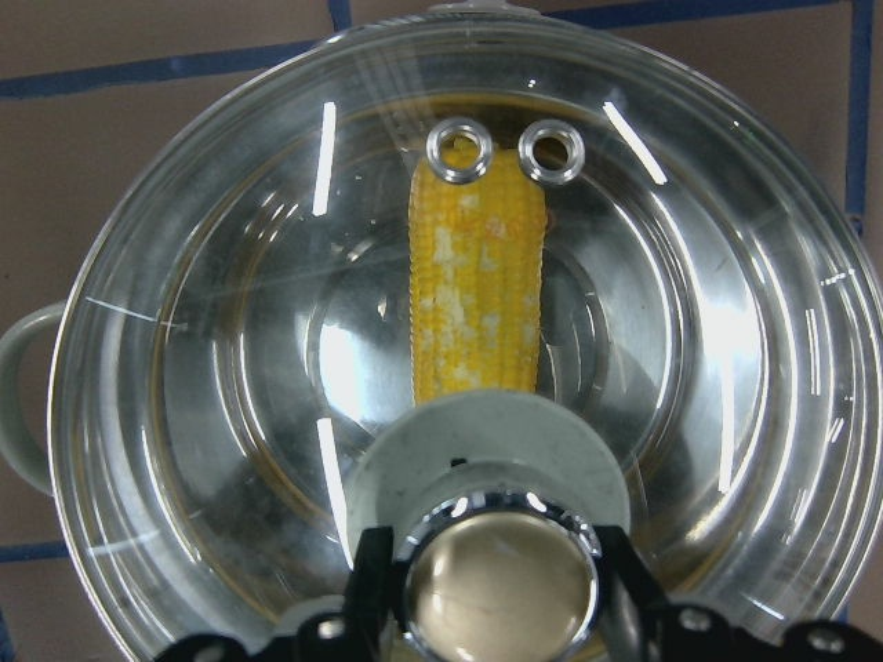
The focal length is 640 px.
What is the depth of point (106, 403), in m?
0.192
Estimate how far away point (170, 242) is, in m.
0.192
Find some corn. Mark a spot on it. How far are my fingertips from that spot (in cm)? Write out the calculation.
Where the fingertips would meet: at (491, 562), depth: about 16.0 cm
Corn: at (476, 233), depth: about 21.8 cm
Ahead = object depth - fingertip depth = 21.8 - 16.0 = 5.8 cm
Right of the fingertips: about -0.1 cm
Down from the fingertips: about -9.1 cm
Straight-line distance = sqrt(ahead^2 + right^2 + down^2) = sqrt(5.8^2 + (-0.1)^2 + (-9.1)^2) = 10.8 cm
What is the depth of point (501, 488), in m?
0.135
